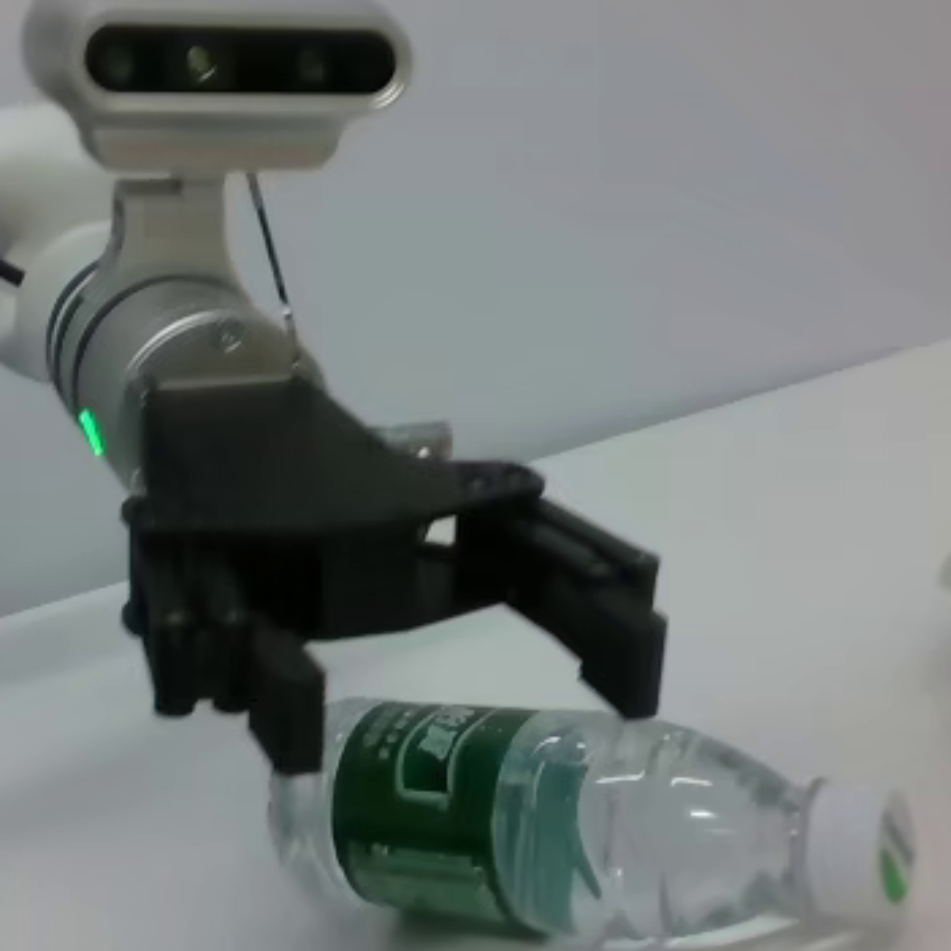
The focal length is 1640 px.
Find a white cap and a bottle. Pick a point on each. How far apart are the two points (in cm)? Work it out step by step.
White cap: pixel (860, 843), depth ≈ 39.1 cm
Bottle: pixel (583, 827), depth ≈ 42.1 cm
Offset across the image ≈ 6.1 cm
Depth offset = 42.1 - 39.1 = 3.0 cm
Total distance = sqrt(offset across the image^2 + depth offset^2) = sqrt(6.1^2 + 3.0^2) = 6.8 cm
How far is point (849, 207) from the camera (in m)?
0.875
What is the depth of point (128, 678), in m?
0.722
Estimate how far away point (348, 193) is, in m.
0.843
